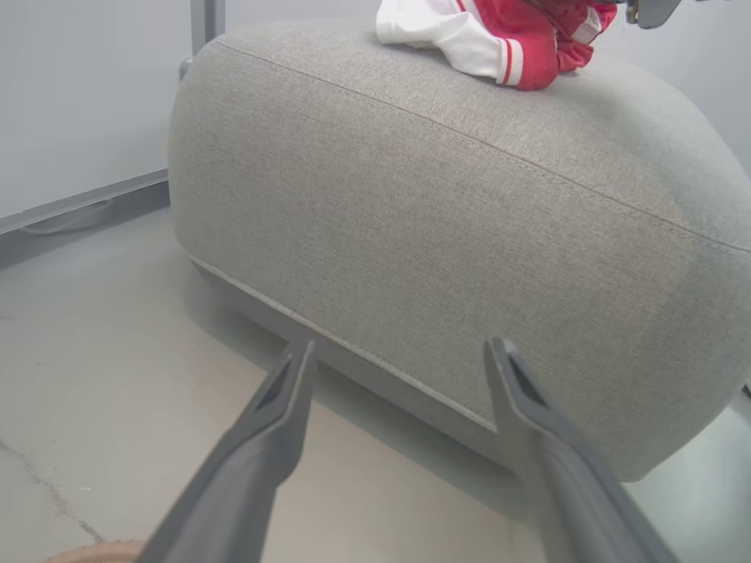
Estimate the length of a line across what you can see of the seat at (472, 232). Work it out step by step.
Real size ≈ 30.6 cm
Endpoints: (435, 427), (501, 88)
Size in the image = √((501 − 435)² + (427 − 88)²) = 345 px
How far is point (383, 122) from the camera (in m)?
0.305
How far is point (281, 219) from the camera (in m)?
0.363
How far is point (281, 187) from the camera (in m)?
0.348
